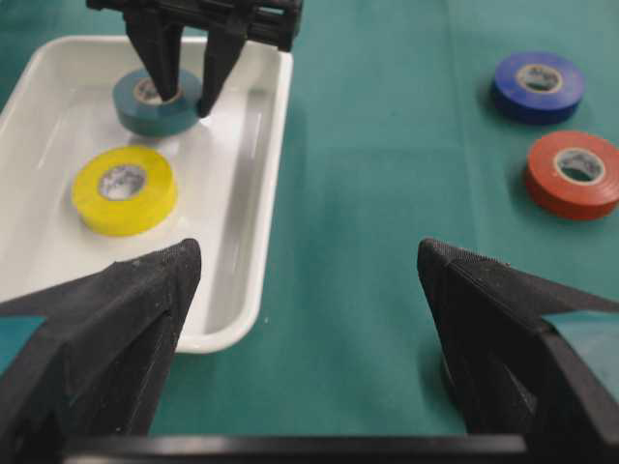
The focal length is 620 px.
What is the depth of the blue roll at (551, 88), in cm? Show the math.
Real size: about 7.6 cm
Opposite edges: (491, 88), (584, 88)
Size in the image = 584 - 491 = 93 px
Distance = focal length * real size / size in the image = 620 * 7.6 / 93 = 50.7 cm
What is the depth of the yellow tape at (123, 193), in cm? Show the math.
Real size: about 7.4 cm
Opposite edges: (76, 207), (172, 175)
Size in the image = sqrt((172 - 76)^2 + (207 - 175)^2) = 101 px
Distance = focal length * real size / size in the image = 620 * 7.4 / 101 = 45.4 cm
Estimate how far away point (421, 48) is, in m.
0.584
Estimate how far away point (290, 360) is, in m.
0.398
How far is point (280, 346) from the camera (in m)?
0.404
